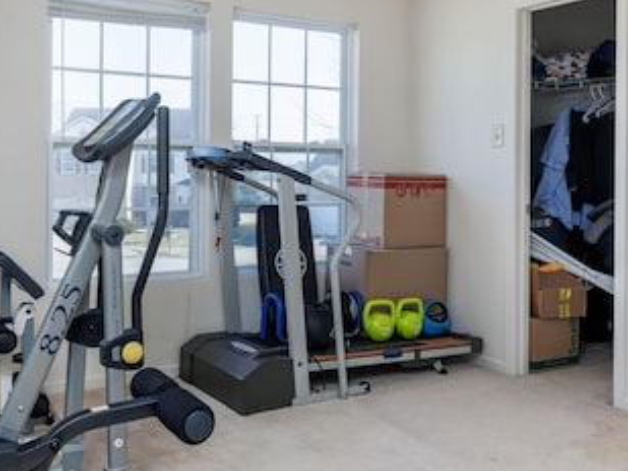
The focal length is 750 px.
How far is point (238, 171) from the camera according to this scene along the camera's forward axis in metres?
3.86

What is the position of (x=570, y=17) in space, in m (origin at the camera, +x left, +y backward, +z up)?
(-1.74, -5.09, 1.50)

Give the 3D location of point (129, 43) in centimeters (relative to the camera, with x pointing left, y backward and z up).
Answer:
(97, -380, 101)

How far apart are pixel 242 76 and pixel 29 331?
2.07 meters

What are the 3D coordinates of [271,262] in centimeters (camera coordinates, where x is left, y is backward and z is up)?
(23, -392, -14)

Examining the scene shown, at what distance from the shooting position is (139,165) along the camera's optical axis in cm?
388

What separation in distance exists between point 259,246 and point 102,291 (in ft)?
5.08

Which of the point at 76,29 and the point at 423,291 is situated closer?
the point at 76,29

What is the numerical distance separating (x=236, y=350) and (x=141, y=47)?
1.65 metres

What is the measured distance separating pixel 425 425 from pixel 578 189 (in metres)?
1.96

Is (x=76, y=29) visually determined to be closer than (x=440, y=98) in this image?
Yes

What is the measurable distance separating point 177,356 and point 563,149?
2.56 meters

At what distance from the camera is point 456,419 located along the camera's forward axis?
3469mm

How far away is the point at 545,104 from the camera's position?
508cm

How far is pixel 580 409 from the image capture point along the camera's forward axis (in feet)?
12.0

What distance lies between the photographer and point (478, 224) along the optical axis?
440 cm

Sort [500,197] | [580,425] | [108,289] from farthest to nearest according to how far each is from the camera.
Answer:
[500,197] > [580,425] > [108,289]

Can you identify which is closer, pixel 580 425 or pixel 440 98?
pixel 580 425

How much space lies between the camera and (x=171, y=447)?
3029 mm

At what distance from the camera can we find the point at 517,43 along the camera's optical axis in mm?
4081

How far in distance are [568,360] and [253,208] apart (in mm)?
2067

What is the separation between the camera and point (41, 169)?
353 centimetres

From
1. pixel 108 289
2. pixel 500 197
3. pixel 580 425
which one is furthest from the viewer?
pixel 500 197
